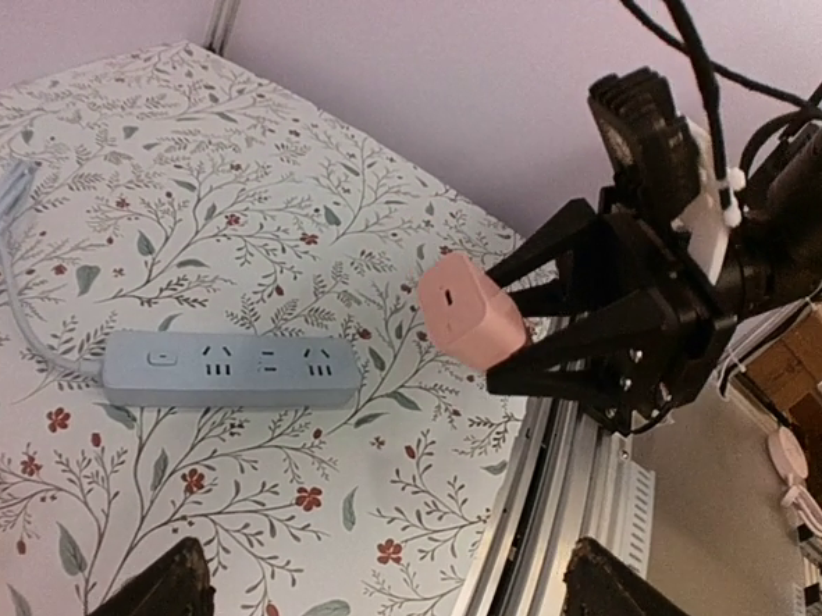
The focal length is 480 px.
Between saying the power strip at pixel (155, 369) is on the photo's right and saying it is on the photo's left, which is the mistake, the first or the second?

The first.

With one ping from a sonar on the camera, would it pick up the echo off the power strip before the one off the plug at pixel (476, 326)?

No.

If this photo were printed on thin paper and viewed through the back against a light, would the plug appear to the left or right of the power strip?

Left.

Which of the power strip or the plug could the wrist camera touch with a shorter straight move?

The plug.

